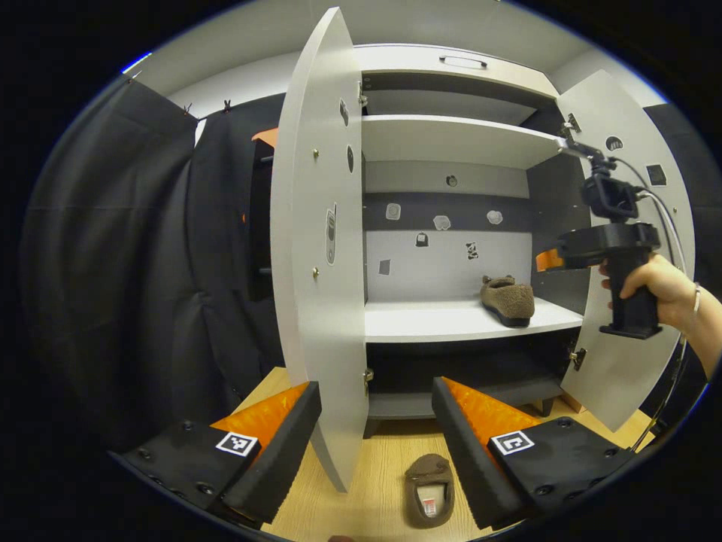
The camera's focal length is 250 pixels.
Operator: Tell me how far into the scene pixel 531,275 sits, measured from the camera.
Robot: Around 56.5 centimeters.
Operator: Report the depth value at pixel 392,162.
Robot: Around 59.3 centimeters.
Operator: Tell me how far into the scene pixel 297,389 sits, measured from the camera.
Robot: Around 13.2 centimeters.
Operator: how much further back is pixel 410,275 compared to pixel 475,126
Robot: Around 24.5 centimeters.
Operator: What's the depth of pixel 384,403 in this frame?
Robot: Around 43.6 centimeters.
